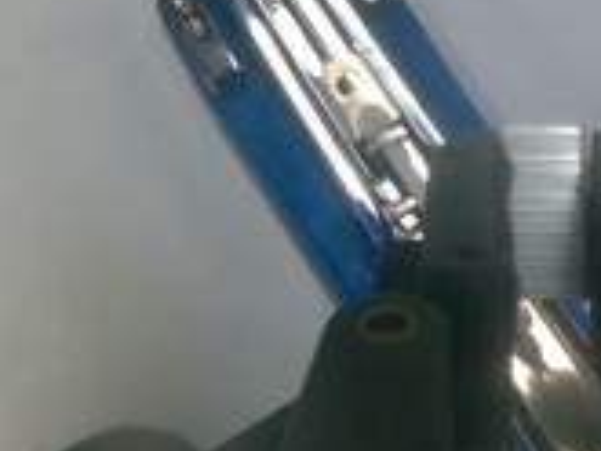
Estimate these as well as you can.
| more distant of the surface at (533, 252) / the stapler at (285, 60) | stapler at (285, 60) |
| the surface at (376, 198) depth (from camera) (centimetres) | 16.2 |
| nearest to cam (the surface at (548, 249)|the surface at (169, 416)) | surface at (548, 249) |
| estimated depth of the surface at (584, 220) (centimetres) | 9.8 |
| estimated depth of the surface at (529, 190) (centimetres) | 10.3 |
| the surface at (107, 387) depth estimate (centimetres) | 19.3 |
